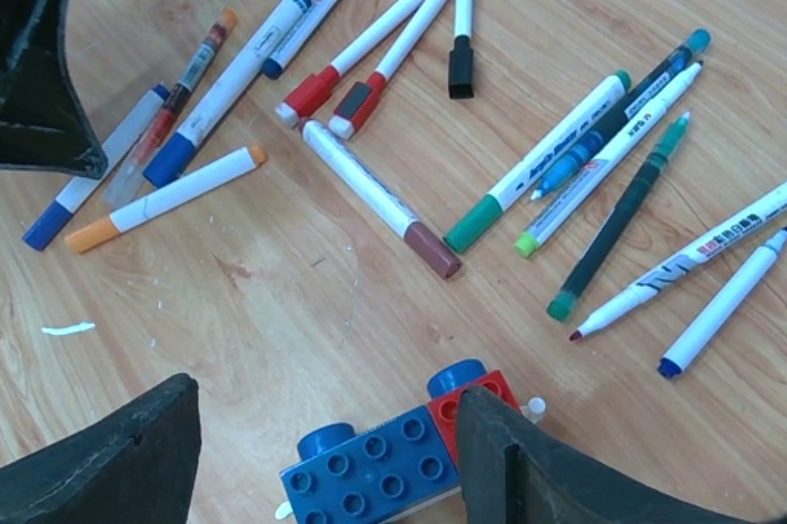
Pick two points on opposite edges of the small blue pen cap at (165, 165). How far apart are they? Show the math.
Physical span ≈ 3.1 cm
Opposite edges: (151, 181), (189, 140)
Apparent span = √((189 − 151)² + (181 − 140)²) = 56 px
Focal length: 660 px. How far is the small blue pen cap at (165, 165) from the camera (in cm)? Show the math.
Depth = focal length × physical span / apparent span = 660 × 3.1 / 56 = 36.5 cm
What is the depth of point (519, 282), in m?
0.311
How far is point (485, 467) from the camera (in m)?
0.113
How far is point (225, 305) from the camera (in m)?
0.345
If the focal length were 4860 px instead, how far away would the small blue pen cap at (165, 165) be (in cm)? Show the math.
Depth = focal length × physical span / apparent span = 4860 × 3.1 / 56 = 269.0 cm
